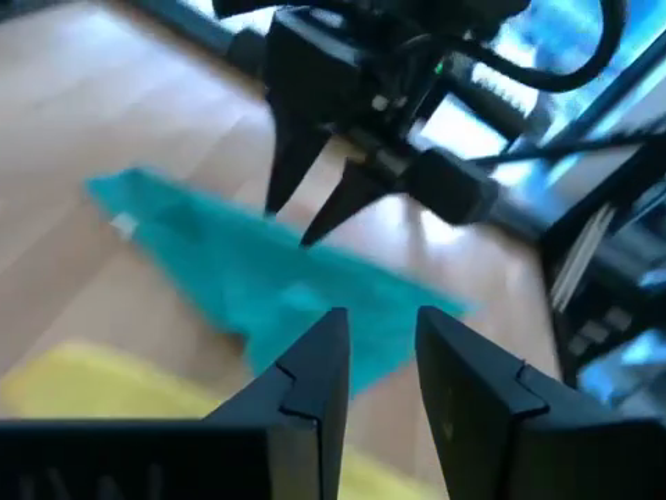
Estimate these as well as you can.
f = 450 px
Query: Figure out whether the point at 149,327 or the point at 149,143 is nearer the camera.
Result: The point at 149,327.
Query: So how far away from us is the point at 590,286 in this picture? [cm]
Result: ~70.9 cm.
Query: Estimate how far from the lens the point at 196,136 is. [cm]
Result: ~49.2 cm.
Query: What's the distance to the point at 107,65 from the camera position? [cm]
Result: ~49.7 cm.
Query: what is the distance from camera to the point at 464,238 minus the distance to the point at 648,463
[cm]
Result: ~59.1 cm.
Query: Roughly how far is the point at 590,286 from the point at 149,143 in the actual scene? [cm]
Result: ~66.9 cm.
